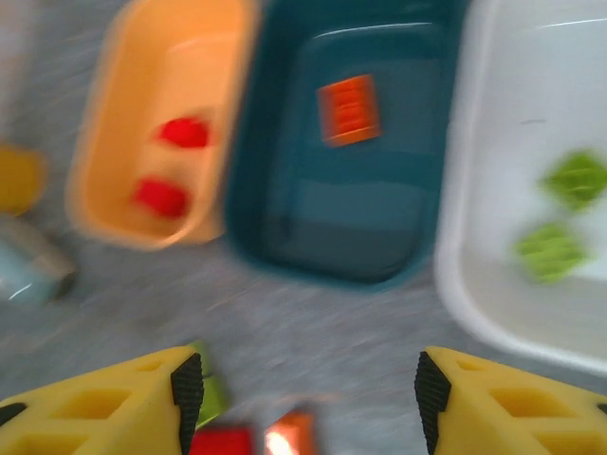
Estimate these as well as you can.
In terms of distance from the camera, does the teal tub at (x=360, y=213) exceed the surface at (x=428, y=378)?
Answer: yes
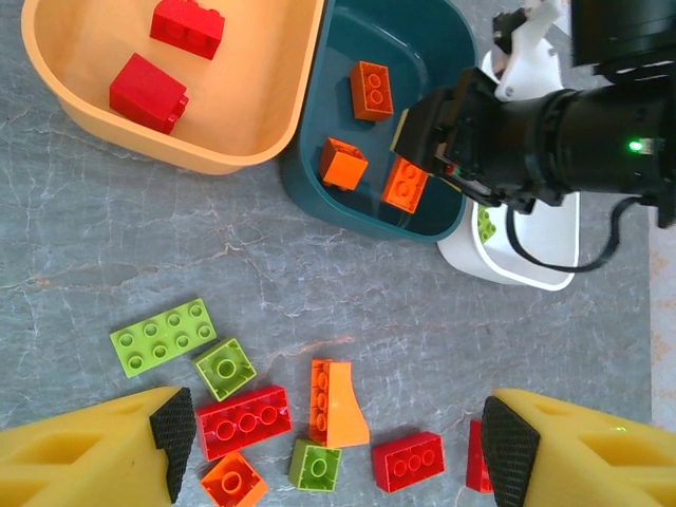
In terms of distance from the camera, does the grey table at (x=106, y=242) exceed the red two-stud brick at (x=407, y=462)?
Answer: no
